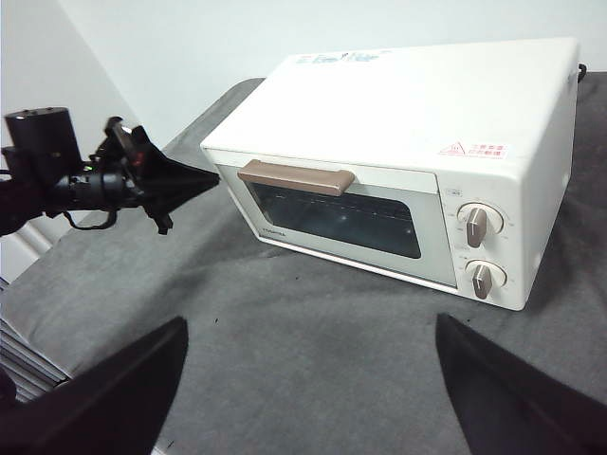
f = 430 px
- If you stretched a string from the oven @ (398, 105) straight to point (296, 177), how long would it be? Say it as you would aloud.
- five inches
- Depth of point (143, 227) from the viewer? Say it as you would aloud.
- thirty-one inches
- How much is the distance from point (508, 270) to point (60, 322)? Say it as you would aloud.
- twenty-six inches
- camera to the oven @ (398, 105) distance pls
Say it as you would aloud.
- seventeen inches
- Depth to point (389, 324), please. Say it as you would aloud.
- nineteen inches
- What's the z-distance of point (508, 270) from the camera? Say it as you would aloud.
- fifteen inches
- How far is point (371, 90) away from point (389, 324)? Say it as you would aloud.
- ten inches
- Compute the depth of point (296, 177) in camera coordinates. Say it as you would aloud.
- seventeen inches
